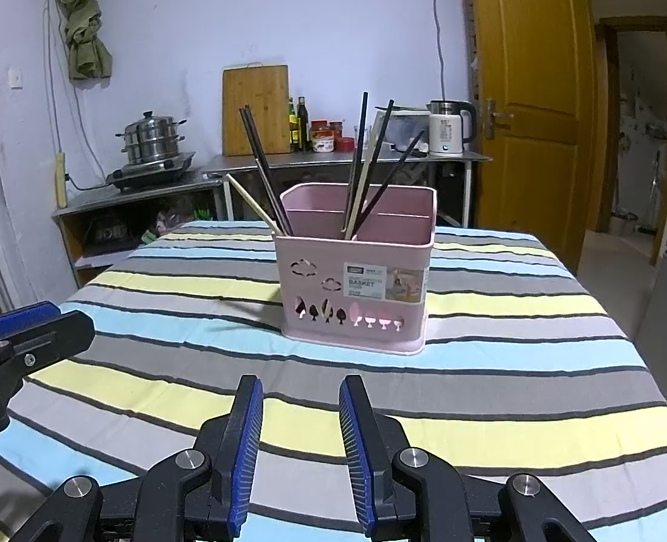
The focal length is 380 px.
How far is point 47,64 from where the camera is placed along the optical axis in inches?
42.32

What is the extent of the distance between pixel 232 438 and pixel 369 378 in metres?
0.246

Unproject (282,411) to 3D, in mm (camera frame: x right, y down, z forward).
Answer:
(-40, 112, 283)

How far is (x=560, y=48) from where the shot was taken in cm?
138.7

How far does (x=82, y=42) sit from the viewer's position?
4.016ft

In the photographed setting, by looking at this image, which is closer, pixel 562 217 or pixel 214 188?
pixel 214 188

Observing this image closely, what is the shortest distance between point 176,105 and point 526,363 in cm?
180.6

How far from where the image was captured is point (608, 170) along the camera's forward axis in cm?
255.7

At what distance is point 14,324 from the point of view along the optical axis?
0.407 feet

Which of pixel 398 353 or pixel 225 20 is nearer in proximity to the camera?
pixel 398 353

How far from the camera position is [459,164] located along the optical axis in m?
1.581

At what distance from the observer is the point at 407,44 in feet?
5.340

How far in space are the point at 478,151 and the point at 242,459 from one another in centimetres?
175.3

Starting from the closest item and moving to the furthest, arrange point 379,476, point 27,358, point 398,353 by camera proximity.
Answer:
point 379,476, point 27,358, point 398,353

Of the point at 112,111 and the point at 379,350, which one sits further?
the point at 112,111

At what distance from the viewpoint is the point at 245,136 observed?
1.652 m

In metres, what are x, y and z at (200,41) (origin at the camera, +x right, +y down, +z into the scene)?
(-0.603, -1.118, 1.475)

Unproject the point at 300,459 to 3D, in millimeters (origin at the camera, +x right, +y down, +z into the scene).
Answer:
(-21, 132, 240)

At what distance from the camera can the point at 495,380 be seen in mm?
300

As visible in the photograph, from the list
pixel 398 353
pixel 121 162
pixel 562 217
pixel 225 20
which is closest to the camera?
pixel 398 353

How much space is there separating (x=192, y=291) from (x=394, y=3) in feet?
5.979

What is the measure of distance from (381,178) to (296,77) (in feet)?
2.136

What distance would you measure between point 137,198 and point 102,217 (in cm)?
31.8
